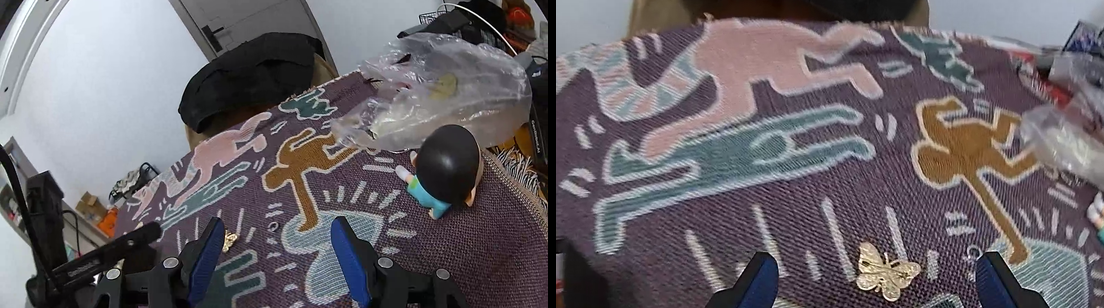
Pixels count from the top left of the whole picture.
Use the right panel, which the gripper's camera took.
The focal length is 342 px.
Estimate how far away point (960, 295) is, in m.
0.214
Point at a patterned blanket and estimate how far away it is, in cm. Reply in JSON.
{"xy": [783, 202], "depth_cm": 22.6}
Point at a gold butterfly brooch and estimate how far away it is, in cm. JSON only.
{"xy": [887, 271], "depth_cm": 21.4}
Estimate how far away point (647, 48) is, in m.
0.262
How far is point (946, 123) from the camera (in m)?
0.332
